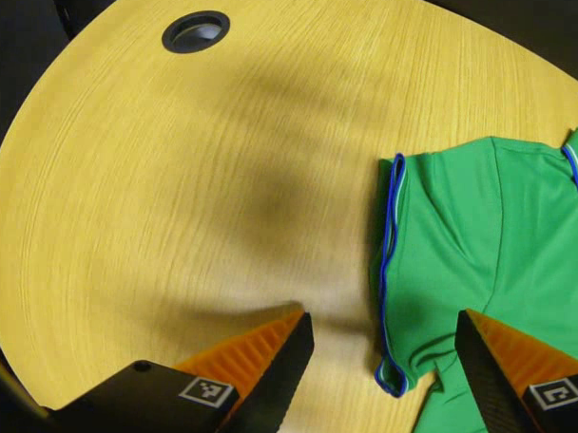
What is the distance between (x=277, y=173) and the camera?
168mm

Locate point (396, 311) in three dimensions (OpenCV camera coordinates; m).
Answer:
(0.056, 0.061, 0.152)

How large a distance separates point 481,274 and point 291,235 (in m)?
0.12

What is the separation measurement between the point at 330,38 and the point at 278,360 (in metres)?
0.23

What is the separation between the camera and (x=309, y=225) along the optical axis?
0.16 m

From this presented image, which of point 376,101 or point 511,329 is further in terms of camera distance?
point 376,101

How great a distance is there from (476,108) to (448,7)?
0.14 m

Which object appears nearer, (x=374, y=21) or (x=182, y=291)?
(x=182, y=291)

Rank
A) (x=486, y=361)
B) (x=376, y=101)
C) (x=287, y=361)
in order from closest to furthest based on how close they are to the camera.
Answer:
(x=486, y=361)
(x=287, y=361)
(x=376, y=101)

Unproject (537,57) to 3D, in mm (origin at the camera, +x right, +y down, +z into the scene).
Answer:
(248, -199, 199)

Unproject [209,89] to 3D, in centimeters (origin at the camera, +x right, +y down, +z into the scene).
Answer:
(-5.7, -8.8, 17.7)

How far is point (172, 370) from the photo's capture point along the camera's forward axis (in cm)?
8.9

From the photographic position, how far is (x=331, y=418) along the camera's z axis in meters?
0.14

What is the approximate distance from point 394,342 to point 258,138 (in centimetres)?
15.2

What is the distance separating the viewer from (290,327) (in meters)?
0.13

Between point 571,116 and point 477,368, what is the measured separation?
0.957ft

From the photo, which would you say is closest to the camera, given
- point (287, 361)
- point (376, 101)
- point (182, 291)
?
point (287, 361)

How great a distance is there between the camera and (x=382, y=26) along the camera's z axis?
194mm

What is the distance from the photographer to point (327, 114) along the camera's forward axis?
0.18 metres

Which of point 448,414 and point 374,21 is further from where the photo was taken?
point 374,21

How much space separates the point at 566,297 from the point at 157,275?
0.28m

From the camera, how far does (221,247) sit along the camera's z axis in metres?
0.16

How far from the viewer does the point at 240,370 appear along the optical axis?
0.328 ft
